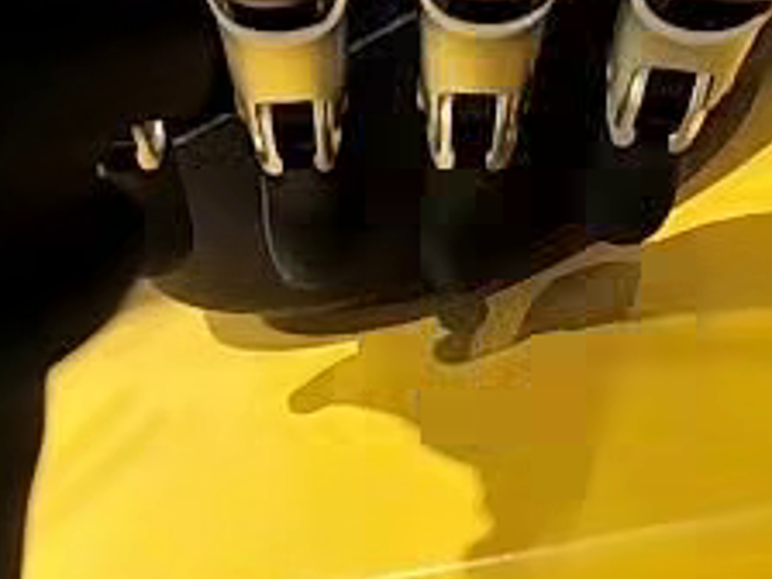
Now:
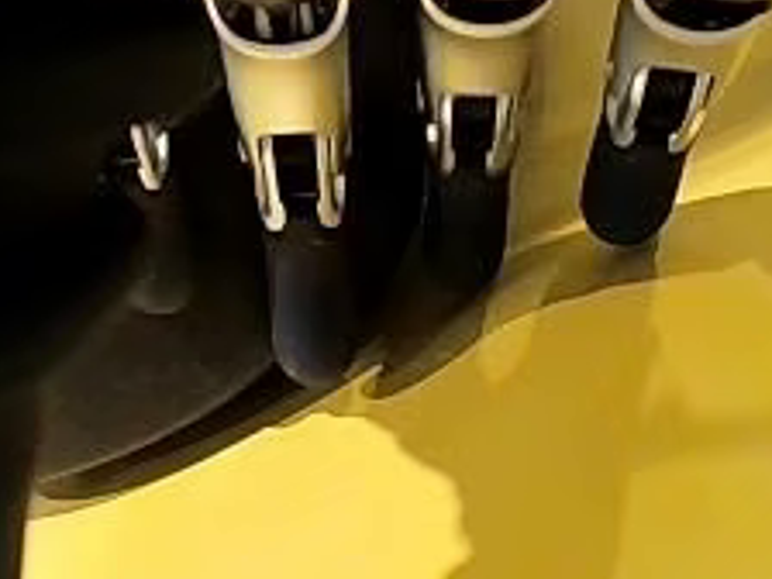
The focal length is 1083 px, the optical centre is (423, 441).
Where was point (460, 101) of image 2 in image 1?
on the gripper
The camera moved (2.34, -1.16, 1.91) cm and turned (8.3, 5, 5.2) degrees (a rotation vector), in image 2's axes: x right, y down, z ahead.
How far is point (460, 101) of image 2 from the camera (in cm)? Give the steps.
Match in image 1: it moves with the camera, so can't triangulate
Depth ≈ 13.9 cm
